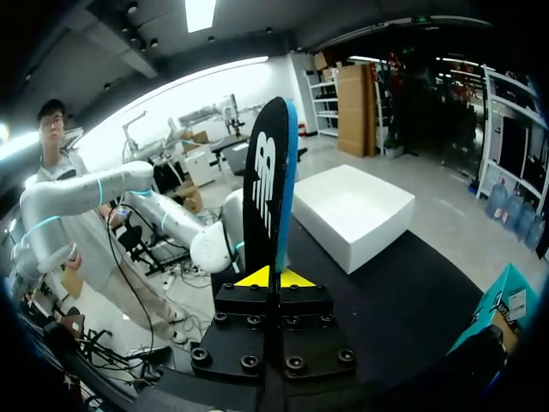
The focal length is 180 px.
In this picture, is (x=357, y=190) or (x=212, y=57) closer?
(x=357, y=190)

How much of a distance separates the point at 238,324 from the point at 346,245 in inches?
15.97

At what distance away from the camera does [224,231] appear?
37.2 cm

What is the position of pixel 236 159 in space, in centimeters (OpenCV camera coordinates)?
(-39.7, -43.8, 180.7)

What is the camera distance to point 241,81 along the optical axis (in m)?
3.737

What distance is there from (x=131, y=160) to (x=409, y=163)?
12.602 feet

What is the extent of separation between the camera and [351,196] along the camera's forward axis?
0.552 m

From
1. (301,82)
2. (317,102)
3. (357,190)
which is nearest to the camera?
(357,190)

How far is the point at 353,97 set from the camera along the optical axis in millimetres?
2645

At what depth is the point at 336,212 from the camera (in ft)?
1.654

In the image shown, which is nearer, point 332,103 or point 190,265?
point 190,265

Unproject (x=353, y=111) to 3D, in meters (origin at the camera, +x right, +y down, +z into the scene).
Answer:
(1.436, -1.646, 2.789)

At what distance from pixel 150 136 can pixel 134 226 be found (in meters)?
2.791

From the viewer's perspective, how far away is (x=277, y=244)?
0.100m

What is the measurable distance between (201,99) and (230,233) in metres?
4.459

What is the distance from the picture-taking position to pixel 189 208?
2.538 meters

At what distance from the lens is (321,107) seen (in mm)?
4512
